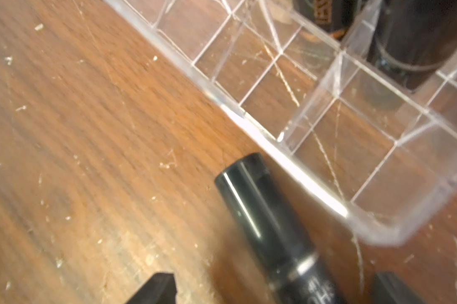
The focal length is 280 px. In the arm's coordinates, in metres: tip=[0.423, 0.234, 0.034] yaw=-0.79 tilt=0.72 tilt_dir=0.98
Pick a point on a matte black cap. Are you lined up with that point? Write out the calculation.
Matte black cap: at (273, 229)
Going straight down, the gripper lands at: (261, 285)
Offset right in the picture ≈ 0.005 m
Offset up in the picture ≈ 0.018 m
Picture right, in the arm's axes = (cos(yaw), sin(yaw)) = (cos(-0.79), sin(-0.79)) = (0.704, -0.710)
Picture up, in the arm's axes = (-sin(yaw), cos(yaw)) = (0.710, 0.704)
Move = offset right · picture right + offset up · picture up = 0.005 · (0.704, -0.710) + 0.018 · (0.710, 0.704) = (0.016, 0.009) m
Goal = tip + move = (0.423, 0.234) + (0.016, 0.009) = (0.439, 0.243) m
Length of the move = √(0.016² + 0.009²) = 0.018 m
Lined up (within 0.02 m)? 0.018 < 0.02, so yes
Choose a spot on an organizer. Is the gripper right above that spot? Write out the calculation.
Organizer: at (379, 148)
Going straight down, the gripper lands at: (261, 285)
Offset right in the picture ≈ 0.044 m
Offset up in the picture ≈ 0.045 m
Picture right, in the arm's axes = (cos(yaw), sin(yaw)) = (cos(-0.79), sin(-0.79)) = (0.704, -0.710)
Picture up, in the arm's axes = (-sin(yaw), cos(yaw)) = (0.710, 0.704)
Move = offset right · picture right + offset up · picture up = 0.044 · (0.704, -0.710) + 0.045 · (0.710, 0.704) = (0.063, 0.000) m
Goal = tip + move = (0.423, 0.234) + (0.063, 0.000) = (0.486, 0.234) m
Length of the move = √(0.063² + 0.000²) = 0.063 m
Lined up (within 0.02 m)? 0.063 ≥ 0.02, so no
